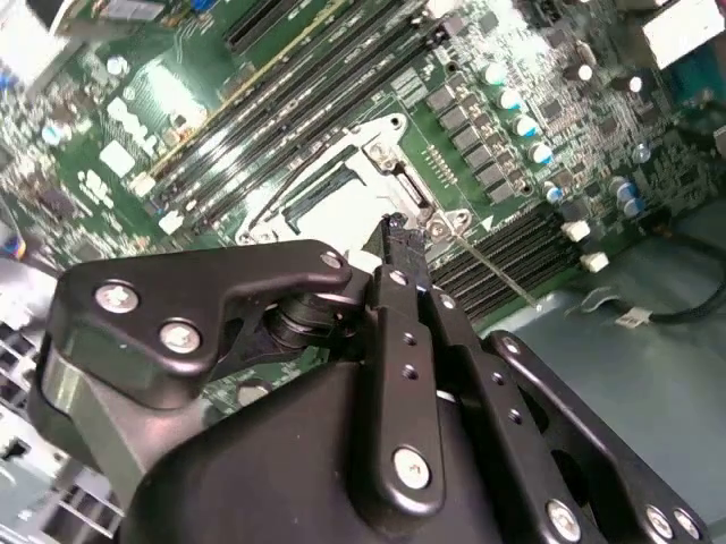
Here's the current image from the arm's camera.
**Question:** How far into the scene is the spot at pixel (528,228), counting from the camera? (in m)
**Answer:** ~0.217 m.

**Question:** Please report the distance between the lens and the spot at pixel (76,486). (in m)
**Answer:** ~0.250 m.

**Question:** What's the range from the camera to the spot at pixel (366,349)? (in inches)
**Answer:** ~3.7 in.

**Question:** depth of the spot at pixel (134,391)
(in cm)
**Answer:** ~6.8 cm.

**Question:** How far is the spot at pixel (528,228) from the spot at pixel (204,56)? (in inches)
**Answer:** ~6.6 in.

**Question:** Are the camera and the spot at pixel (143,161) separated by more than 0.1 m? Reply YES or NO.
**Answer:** YES.

